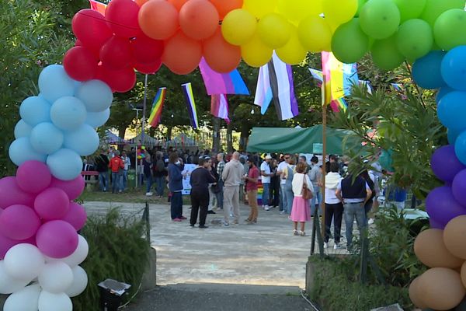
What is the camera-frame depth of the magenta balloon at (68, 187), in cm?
433.6
